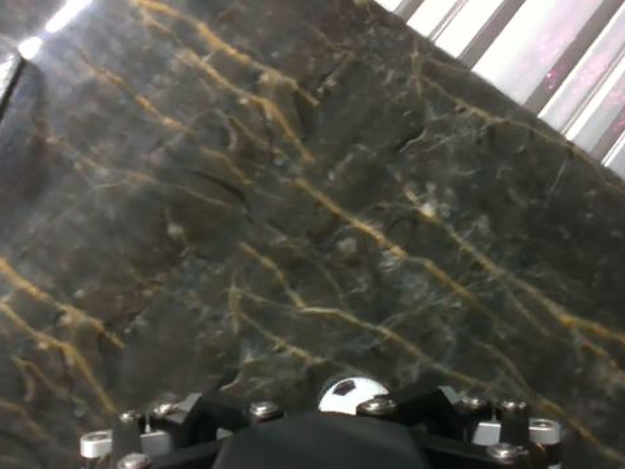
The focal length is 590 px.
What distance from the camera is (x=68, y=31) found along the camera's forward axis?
0.29 meters

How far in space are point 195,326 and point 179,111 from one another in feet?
0.34

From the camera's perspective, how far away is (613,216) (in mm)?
284

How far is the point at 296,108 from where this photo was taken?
0.29 metres

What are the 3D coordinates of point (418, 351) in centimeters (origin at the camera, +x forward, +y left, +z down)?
(27.5, -5.0, 5.5)

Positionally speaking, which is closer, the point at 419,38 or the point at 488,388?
the point at 488,388

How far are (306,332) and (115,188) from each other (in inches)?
4.47

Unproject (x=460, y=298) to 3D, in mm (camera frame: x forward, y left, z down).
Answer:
(278, -70, 31)

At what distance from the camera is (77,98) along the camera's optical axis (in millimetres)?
287

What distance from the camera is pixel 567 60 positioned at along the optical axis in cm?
29.5

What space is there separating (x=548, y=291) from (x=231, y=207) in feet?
0.52

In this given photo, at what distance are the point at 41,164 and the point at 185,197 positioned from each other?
0.228ft

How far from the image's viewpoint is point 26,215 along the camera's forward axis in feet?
0.92

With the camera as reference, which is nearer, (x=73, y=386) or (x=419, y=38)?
(x=73, y=386)

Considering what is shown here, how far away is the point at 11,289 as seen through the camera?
0.28 m

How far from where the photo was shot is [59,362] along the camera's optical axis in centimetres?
27.2
